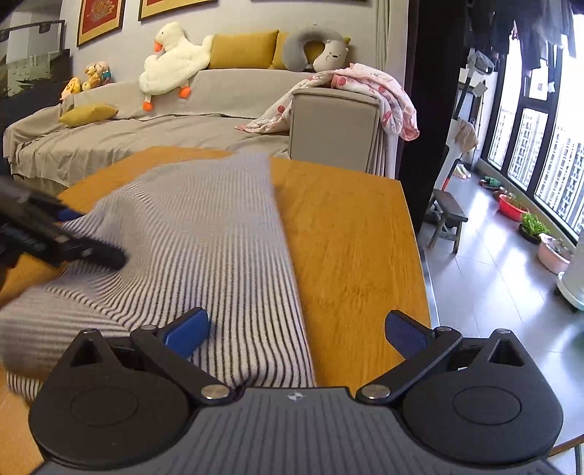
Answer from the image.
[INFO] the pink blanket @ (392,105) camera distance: 72.6 cm.
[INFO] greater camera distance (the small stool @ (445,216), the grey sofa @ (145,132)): The small stool.
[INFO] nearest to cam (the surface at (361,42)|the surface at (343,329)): The surface at (343,329).
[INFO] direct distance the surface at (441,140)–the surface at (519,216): 138.8 cm.
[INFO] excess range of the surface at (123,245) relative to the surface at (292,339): 5.6 cm.
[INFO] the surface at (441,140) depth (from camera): 105.7 cm.
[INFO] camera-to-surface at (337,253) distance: 24.8 cm.
